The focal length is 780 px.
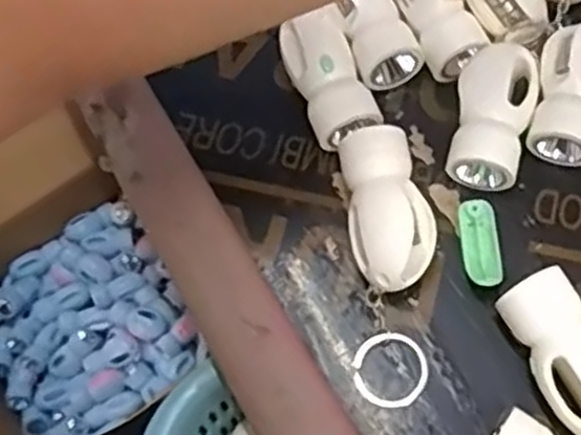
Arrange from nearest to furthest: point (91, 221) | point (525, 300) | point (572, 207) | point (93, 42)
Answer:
point (93, 42), point (525, 300), point (572, 207), point (91, 221)

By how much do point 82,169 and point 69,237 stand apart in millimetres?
97

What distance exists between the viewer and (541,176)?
1.103 ft

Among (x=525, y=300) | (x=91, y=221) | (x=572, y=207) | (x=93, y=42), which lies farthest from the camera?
(x=91, y=221)

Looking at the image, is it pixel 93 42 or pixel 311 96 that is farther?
pixel 311 96

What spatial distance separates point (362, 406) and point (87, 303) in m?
0.725

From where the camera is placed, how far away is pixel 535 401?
0.997 feet

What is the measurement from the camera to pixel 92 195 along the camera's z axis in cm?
101.4

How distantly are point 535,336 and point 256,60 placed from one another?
0.609 ft

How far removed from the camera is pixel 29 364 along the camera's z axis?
973 mm

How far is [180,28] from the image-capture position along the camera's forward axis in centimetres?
25.9

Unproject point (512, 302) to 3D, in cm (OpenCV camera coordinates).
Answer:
(8.6, 3.3, 29.3)

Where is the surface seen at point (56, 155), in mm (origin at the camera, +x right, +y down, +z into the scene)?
(-269, -73, 945)

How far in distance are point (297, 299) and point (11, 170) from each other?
68.3 centimetres

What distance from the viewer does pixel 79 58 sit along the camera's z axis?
25.4cm

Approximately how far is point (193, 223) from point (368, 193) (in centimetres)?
7.8

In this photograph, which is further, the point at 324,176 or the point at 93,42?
the point at 324,176

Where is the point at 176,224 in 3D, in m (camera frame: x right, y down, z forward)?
(-0.048, 0.003, 0.343)

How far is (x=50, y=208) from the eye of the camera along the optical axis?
3.256ft

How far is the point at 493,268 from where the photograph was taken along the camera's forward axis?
1.026 feet

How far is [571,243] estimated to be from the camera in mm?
324

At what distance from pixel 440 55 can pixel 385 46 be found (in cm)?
2.7
